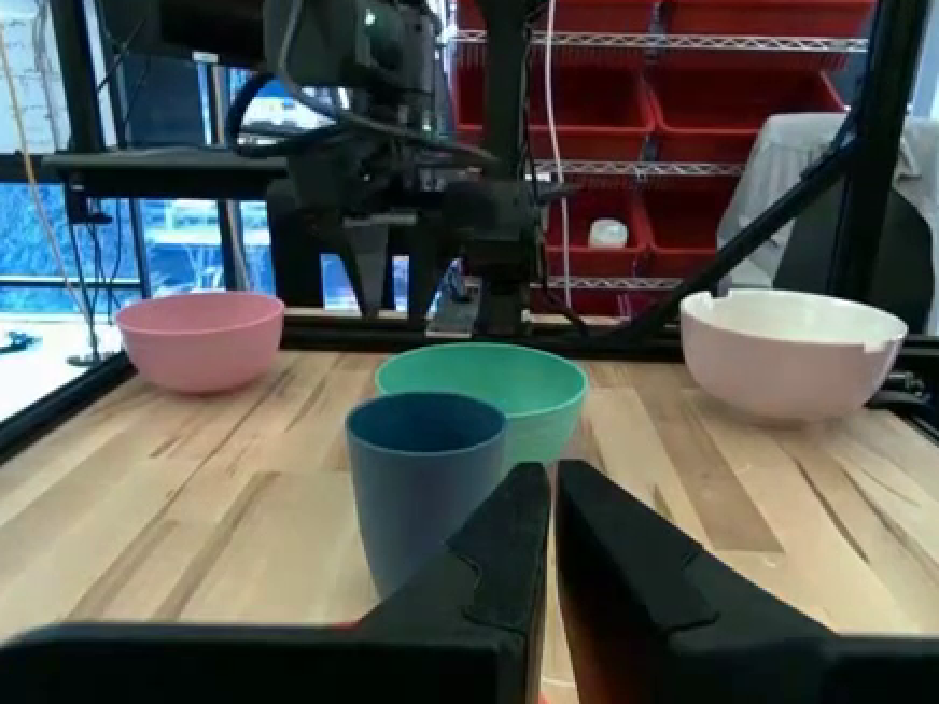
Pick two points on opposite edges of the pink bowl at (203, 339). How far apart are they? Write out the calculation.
Actual size ≈ 12.7 cm
Edges: (125, 343), (278, 343)
Size in the image = 278 − 125 = 153 px
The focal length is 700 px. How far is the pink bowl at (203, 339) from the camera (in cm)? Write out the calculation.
Depth = focal length × actual size / size in the image = 700 × 12.7 / 153 = 58.1 cm
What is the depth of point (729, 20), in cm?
191.0
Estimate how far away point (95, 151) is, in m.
1.126
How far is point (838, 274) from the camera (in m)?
0.722
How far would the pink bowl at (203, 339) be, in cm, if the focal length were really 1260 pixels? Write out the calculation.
Depth = focal length × actual size / size in the image = 1260 × 12.7 / 153 = 104.6 cm
